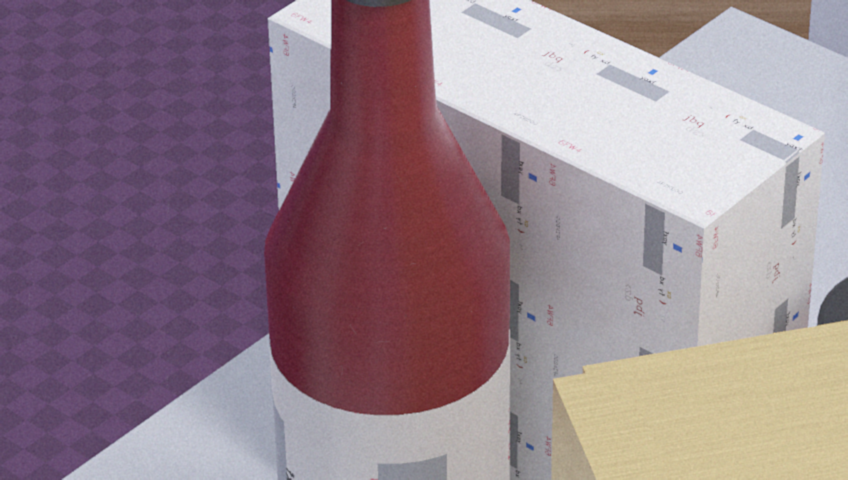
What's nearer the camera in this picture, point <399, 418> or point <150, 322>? Point <399, 418>
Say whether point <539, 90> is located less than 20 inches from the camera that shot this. No
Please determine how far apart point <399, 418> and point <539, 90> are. 4.5 inches
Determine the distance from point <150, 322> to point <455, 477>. 68.3 inches
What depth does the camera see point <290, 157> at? 39.0 inches
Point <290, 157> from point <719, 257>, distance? 6.9 inches
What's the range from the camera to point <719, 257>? 34.8 inches
